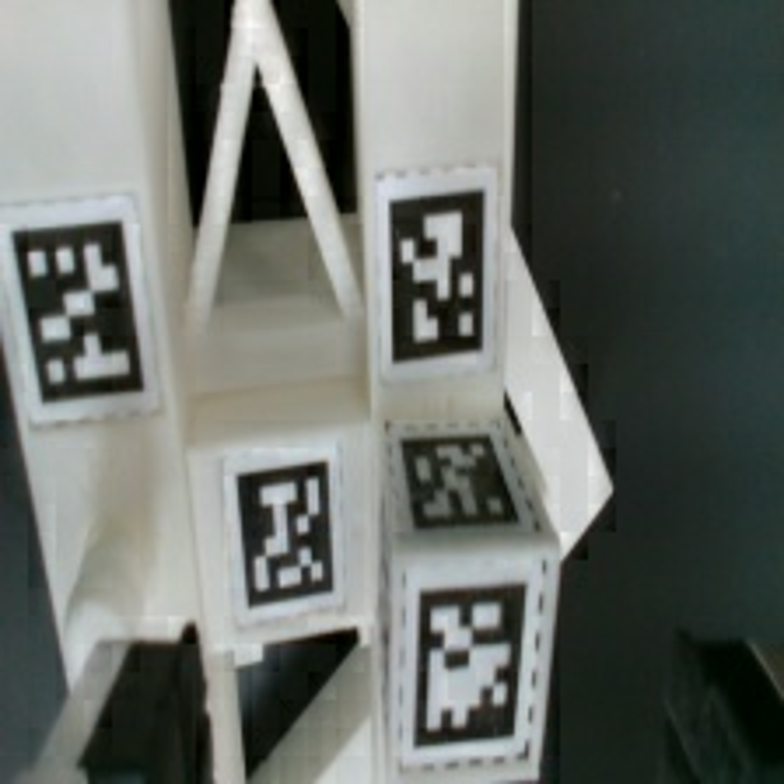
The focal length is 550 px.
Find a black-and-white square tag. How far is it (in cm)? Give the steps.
Pixel: (78, 316)
Edge pixels: (13, 317), (145, 301)
Size in pixels = sqrt((145 - 13)^2 + (317 - 301)^2) = 133 px
Physical size ≈ 2.4 cm
Distance = focal length * physical size / size in pixels = 550 * 2.4 / 133 = 9.9 cm
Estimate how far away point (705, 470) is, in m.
0.257
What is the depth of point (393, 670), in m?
0.100
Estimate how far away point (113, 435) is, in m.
0.113
